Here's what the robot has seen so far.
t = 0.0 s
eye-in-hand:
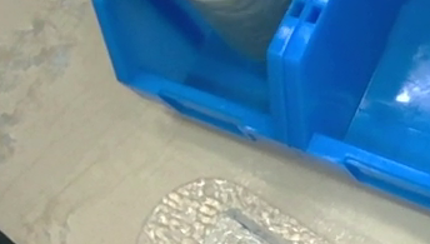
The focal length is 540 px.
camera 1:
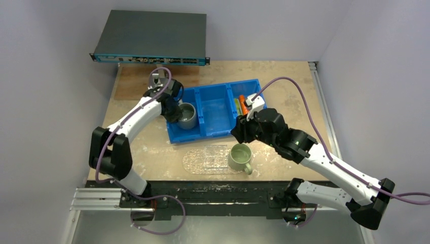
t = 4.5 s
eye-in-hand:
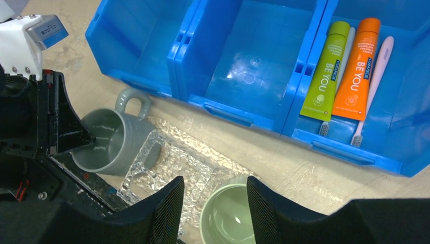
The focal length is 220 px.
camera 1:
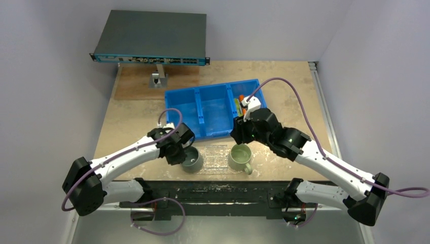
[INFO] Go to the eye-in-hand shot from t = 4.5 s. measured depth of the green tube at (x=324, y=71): 319 mm
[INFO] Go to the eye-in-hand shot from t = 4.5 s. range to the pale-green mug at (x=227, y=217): 312 mm
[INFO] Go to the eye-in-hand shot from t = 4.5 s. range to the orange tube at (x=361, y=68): 310 mm
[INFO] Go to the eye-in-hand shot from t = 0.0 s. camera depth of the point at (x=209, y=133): 452 mm
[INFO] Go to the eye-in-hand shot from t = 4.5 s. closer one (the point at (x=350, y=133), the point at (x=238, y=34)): the point at (x=350, y=133)
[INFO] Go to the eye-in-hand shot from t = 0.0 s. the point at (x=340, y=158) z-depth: 335 mm
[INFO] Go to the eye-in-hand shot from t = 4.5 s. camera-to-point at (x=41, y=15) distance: 231 mm
